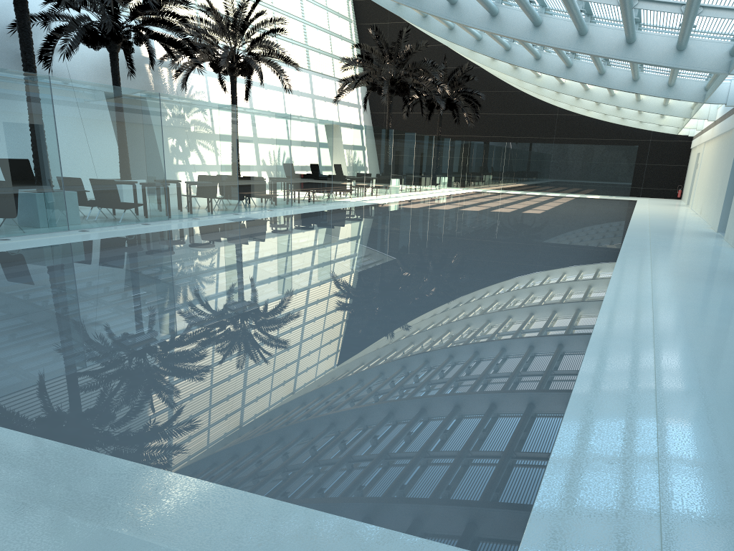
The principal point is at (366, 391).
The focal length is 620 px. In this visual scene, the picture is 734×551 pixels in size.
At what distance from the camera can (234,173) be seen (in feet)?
53.4

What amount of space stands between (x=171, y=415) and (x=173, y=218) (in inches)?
465

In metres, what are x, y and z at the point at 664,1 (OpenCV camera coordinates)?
(4.61, -6.06, 9.70)

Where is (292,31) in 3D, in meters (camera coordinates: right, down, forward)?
(-3.71, -17.97, 31.23)

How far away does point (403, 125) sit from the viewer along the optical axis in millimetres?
39065

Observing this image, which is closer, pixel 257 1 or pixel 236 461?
pixel 236 461

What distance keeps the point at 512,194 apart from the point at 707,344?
101ft

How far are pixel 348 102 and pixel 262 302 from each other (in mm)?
33886

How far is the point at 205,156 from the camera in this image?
595 inches

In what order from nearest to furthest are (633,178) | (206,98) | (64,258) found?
1. (64,258)
2. (206,98)
3. (633,178)

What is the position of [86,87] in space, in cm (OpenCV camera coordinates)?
(-524, -568, 1166)

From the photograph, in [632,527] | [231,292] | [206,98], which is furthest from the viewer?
[206,98]

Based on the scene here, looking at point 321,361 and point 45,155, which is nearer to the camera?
point 321,361

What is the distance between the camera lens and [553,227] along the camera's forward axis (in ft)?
54.3

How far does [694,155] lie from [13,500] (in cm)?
3549

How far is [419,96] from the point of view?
28386 millimetres

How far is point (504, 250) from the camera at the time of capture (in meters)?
11.9

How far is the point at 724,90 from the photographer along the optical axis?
17.1m

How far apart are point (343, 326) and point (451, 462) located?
296 centimetres

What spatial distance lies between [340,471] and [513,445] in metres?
1.08

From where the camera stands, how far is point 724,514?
2.92 meters

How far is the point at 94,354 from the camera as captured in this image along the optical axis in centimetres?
498

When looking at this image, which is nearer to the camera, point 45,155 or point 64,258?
point 64,258
